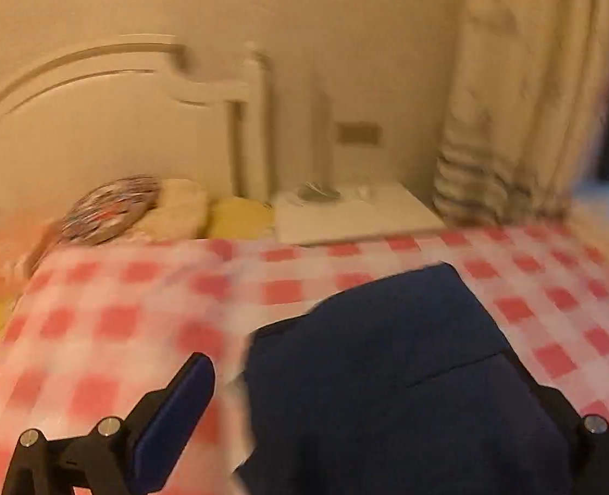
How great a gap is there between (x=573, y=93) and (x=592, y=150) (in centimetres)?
15.0

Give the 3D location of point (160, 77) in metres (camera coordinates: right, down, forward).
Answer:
(-0.519, -0.586, 0.986)

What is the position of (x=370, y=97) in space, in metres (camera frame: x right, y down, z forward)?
(0.235, -0.571, 1.165)

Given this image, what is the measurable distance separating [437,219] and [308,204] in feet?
1.470

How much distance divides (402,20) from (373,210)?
75.3 centimetres

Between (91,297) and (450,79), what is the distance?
1378 mm

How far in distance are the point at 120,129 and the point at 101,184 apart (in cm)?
23.1

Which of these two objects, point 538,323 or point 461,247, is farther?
point 461,247

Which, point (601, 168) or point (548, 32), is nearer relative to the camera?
point (548, 32)

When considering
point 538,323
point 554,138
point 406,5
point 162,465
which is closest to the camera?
point 162,465

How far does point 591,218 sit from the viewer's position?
1.944 ft

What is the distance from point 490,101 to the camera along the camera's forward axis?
2.912 ft

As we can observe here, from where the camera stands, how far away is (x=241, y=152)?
3.884 ft

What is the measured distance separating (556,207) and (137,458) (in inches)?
35.54

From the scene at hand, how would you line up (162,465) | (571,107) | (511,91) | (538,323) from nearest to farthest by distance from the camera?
(162,465), (538,323), (571,107), (511,91)

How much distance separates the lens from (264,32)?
3.294 feet

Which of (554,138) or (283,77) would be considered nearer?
(554,138)

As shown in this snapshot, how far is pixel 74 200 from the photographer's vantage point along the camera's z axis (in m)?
1.138

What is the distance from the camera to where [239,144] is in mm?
1171

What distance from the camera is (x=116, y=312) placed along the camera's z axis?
14.99 inches

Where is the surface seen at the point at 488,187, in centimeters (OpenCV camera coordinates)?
(60.4, -20.6, 98.5)

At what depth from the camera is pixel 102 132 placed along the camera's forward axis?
1041 mm

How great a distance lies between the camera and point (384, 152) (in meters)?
1.280
